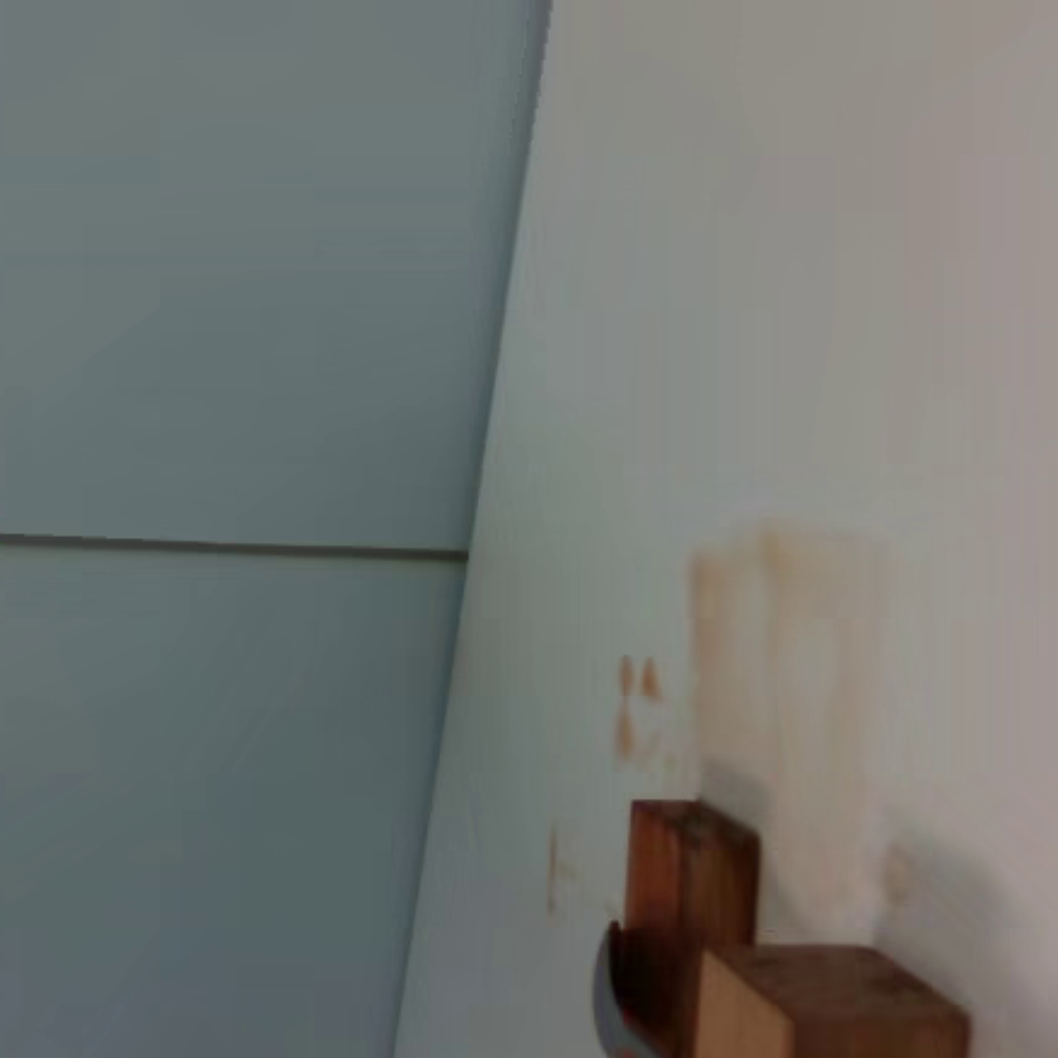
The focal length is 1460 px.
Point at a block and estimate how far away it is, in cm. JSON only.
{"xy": [815, 1037], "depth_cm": 21.4}
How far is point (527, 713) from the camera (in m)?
0.44
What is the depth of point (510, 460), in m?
0.48
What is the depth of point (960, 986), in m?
0.22
